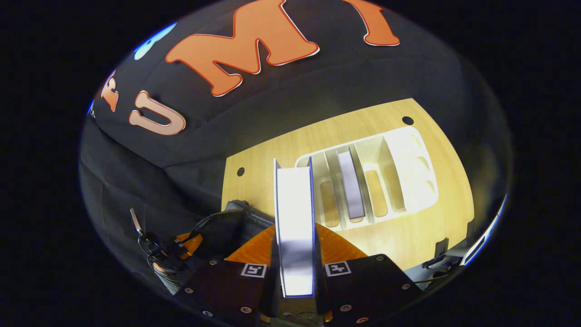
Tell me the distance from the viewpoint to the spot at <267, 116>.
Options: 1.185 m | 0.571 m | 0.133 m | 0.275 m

0.571 m

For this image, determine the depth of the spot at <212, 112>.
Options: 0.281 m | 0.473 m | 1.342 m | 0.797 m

0.473 m

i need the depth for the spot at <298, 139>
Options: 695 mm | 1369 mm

695 mm

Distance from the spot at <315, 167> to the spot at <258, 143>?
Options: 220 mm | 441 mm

441 mm

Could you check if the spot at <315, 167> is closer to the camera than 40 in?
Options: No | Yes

Yes

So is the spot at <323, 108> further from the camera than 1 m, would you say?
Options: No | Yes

No

